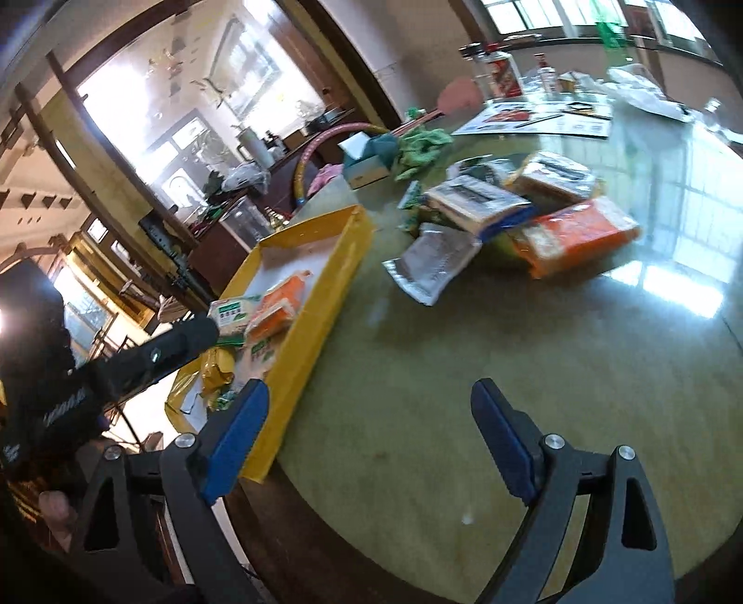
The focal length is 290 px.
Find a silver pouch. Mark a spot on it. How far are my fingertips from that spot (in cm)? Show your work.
Where the fingertips would meet: at (370, 386), depth ≈ 12.9 cm
Silver pouch: at (432, 265), depth ≈ 25.2 cm
Forward = object depth − fingertip depth = 25.2 − 12.9 = 12.3 cm
Right of the fingertips ≈ 5.7 cm
Down from the fingertips ≈ -7.4 cm
Straight-line distance = √(forward² + right² + down²) = √(12.3² + 5.7² + (-7.4)²) = 15.4 cm
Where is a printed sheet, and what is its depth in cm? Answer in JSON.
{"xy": [539, 116], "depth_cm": 37.7}
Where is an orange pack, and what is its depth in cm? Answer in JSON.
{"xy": [581, 233], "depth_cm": 17.5}
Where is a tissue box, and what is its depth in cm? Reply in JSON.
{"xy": [367, 160], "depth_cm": 45.9}
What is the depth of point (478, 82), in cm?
56.1
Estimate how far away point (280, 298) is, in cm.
29.1
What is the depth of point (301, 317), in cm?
24.1
